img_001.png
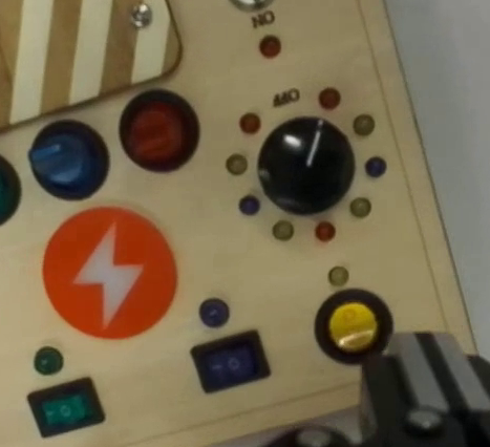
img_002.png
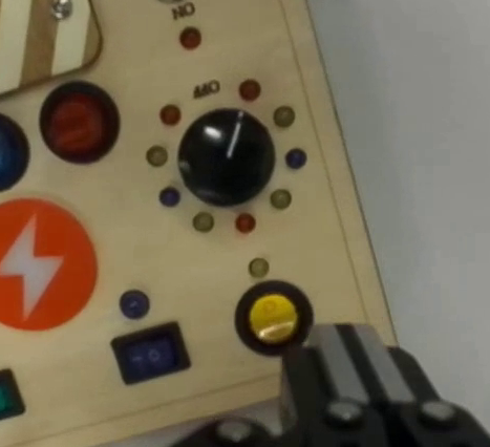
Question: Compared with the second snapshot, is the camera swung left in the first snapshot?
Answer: Yes

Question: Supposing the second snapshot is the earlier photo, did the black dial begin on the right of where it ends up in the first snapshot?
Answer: No

